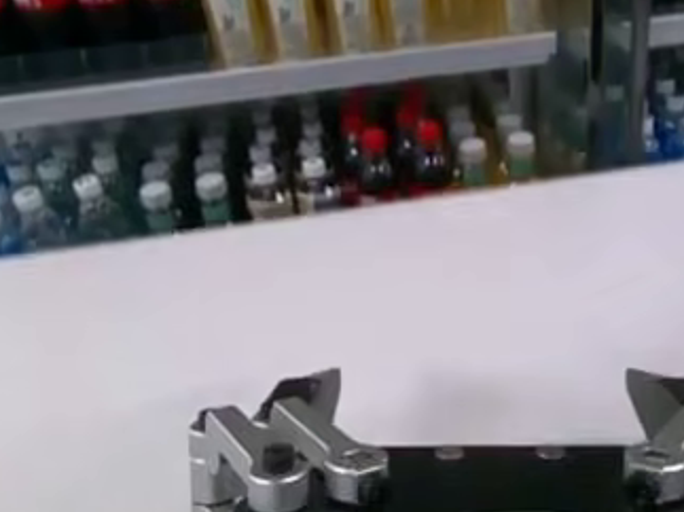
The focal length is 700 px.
From the viewpoint of this photo, point (x=405, y=102) is 1040 mm away.
The estimated depth of point (x=409, y=98) from the camera is 1040 mm.
Between point (x=172, y=290) and point (x=172, y=483), the one more in the foreground is point (x=172, y=483).
Measured from the camera, the closer of point (x=460, y=286) and point (x=585, y=345) is point (x=585, y=345).
The camera sees point (x=505, y=439) at a depth of 253 mm.
